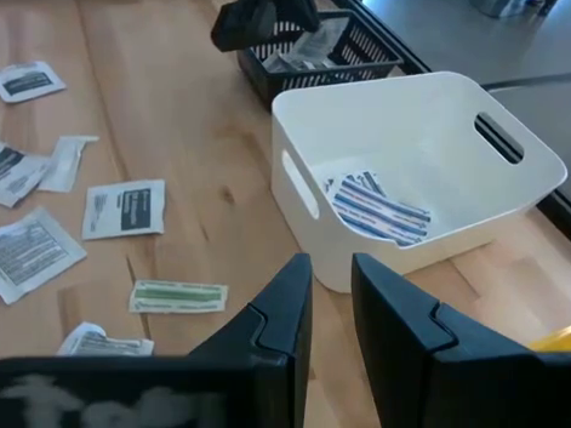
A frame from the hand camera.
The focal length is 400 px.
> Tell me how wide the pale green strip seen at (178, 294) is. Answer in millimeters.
about 21 millimeters
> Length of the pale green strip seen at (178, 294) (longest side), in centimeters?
about 6.1 centimeters
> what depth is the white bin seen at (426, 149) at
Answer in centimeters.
about 38.9 centimeters
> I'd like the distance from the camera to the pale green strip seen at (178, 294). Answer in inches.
about 10.2 inches
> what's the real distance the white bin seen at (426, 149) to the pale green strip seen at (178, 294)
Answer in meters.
about 0.267 meters
